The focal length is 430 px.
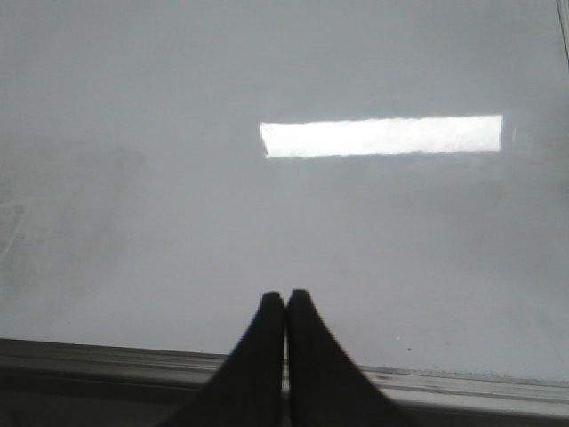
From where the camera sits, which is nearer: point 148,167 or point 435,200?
point 435,200

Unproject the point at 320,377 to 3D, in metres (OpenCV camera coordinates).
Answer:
(0.006, 0.030, 0.075)

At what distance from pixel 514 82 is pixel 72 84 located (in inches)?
13.38

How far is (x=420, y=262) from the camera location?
0.275 m

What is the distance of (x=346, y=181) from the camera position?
11.84 inches

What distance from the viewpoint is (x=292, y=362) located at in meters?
0.103

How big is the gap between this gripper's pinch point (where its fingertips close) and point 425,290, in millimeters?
175

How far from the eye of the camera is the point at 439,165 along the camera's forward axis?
0.297m

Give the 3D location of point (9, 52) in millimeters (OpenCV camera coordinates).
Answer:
(-241, -132, 380)

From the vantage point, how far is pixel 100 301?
29.3 cm

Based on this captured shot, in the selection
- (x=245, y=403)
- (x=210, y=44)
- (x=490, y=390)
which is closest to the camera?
(x=245, y=403)

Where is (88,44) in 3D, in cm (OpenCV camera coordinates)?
(-16.9, -13.5, 37.2)

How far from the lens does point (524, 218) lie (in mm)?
277

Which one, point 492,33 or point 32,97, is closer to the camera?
point 492,33

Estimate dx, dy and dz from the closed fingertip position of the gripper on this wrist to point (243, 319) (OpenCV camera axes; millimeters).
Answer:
(-29, 41, 159)

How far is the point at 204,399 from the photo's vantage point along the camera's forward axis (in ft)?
0.223

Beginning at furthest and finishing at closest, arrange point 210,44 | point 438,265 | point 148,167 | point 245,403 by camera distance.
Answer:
point 210,44, point 148,167, point 438,265, point 245,403

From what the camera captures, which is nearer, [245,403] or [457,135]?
[245,403]

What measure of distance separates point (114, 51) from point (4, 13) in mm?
124

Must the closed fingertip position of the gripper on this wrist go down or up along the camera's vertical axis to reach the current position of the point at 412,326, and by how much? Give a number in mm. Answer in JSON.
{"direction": "down", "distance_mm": 41}

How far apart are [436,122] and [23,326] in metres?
0.315

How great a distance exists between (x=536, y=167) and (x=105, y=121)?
1.028 feet

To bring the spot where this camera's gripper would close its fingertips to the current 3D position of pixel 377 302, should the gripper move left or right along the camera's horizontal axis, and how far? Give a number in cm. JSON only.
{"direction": "right", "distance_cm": 5.5}

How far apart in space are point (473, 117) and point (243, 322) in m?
0.209

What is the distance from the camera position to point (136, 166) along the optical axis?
1.068 feet

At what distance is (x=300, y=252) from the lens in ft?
0.942

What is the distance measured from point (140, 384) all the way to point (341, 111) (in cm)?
22.6
